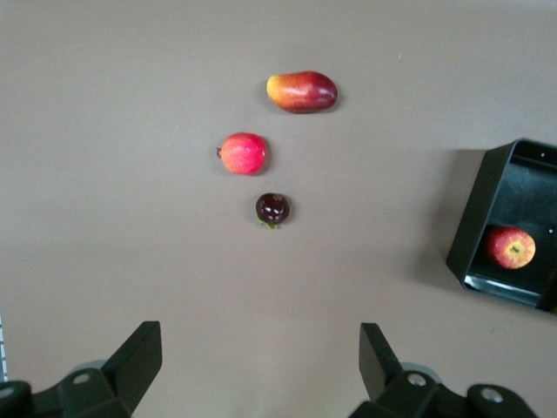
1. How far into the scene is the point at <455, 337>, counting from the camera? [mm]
638mm
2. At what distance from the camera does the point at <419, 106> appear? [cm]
59.1cm
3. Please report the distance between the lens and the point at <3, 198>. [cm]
71.5cm
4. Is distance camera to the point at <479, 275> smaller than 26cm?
no
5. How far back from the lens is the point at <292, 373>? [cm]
68.8cm
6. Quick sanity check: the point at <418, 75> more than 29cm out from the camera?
yes
